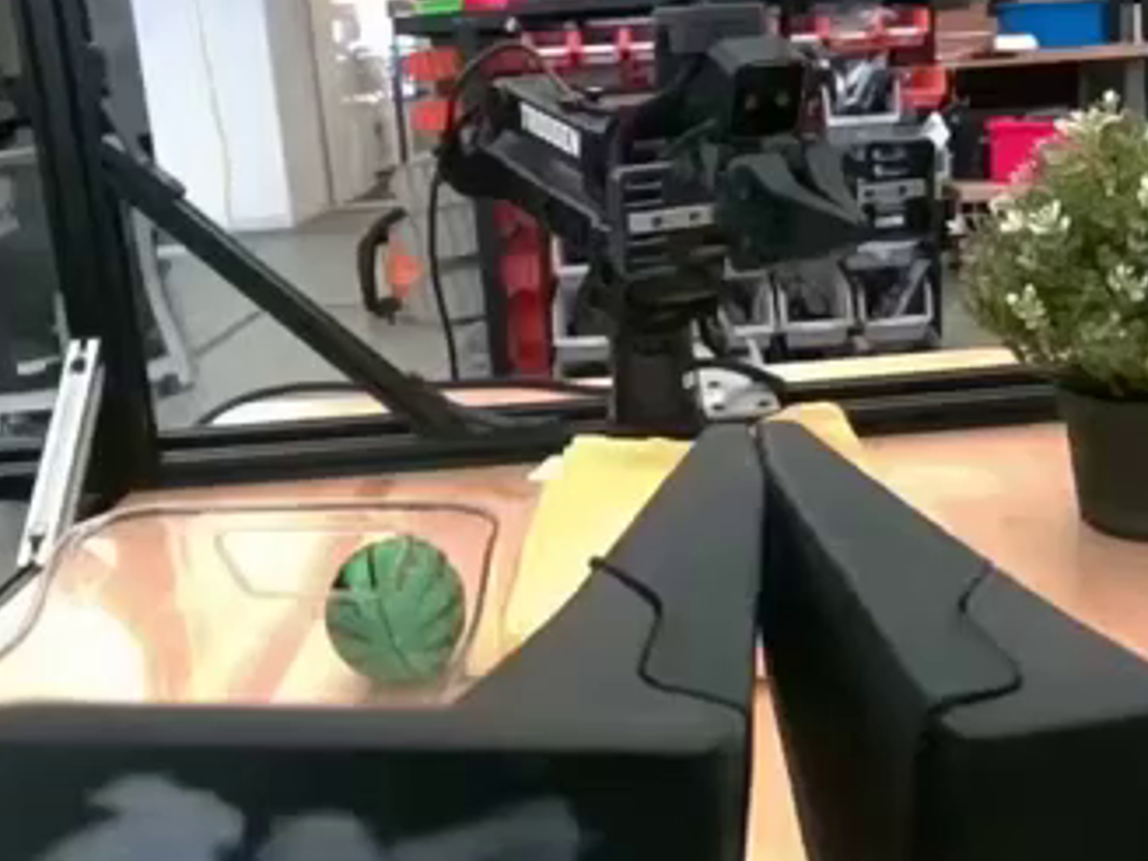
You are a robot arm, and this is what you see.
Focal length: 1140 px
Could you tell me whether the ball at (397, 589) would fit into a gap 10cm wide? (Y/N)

Y

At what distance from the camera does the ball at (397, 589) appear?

47.8cm

